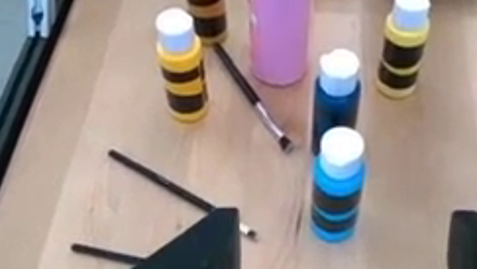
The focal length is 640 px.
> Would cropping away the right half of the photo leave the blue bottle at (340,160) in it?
no
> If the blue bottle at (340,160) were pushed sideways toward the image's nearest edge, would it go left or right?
right
